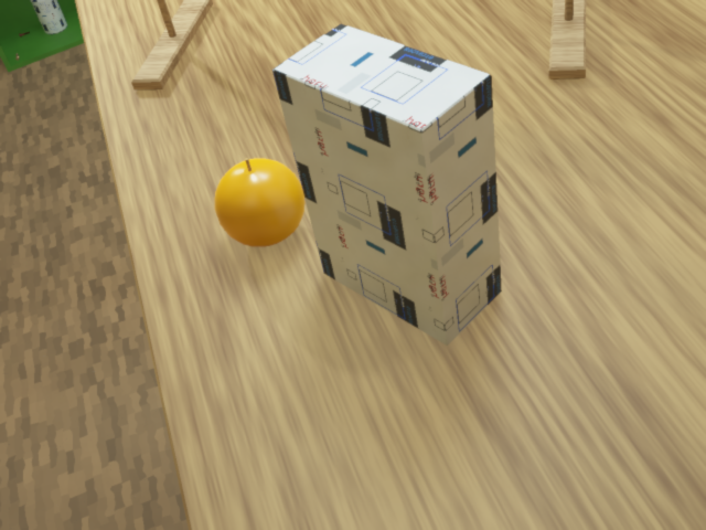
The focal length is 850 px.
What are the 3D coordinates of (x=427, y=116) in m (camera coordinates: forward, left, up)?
(0.425, -0.037, 0.074)

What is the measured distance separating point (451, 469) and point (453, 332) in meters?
0.094

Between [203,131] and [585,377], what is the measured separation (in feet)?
1.335

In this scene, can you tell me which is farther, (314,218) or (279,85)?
(314,218)

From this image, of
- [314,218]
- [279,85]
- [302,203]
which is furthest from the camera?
[302,203]

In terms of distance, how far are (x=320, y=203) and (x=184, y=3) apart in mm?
463

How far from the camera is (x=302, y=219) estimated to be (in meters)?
0.642

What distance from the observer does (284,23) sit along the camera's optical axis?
86.2cm

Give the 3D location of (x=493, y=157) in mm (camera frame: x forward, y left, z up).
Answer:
(479, -79, 61)

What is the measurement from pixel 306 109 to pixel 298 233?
0.539ft

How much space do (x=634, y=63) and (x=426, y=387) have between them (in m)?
0.373

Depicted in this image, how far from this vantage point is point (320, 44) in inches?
19.33

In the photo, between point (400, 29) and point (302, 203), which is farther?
point (400, 29)

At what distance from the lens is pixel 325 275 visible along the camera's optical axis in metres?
0.595

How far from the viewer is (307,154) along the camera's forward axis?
51.0 cm

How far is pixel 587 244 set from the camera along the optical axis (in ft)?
1.894

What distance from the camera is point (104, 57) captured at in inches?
34.23

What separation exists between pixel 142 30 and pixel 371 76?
0.519 meters

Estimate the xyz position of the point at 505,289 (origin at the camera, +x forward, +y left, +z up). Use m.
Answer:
(0.560, -0.101, -0.016)

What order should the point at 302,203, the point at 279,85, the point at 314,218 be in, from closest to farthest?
the point at 279,85, the point at 314,218, the point at 302,203

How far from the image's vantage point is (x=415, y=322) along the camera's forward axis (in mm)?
545

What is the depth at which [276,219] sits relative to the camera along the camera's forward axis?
0.590 metres

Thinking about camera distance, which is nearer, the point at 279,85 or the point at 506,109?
the point at 279,85
